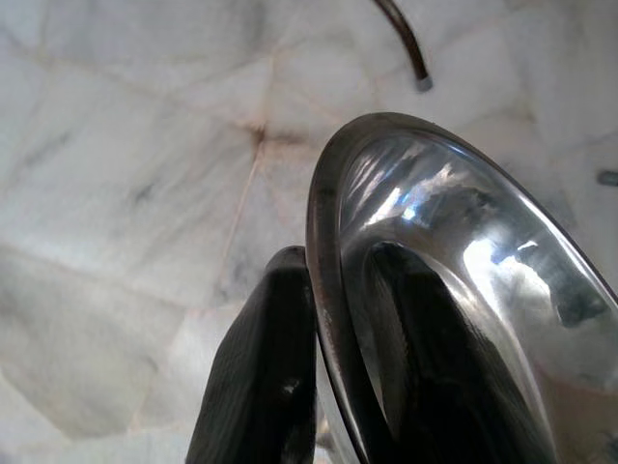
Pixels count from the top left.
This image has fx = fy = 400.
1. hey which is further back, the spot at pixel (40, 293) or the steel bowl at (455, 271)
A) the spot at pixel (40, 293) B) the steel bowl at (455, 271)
A
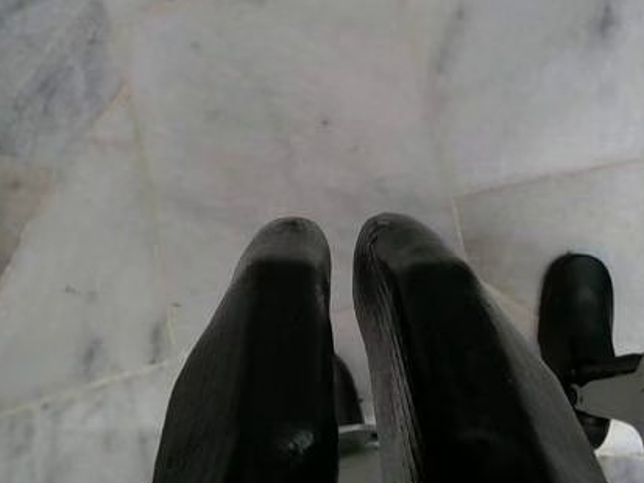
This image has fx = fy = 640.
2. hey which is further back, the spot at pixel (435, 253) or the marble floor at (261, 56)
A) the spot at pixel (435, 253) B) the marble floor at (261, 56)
B
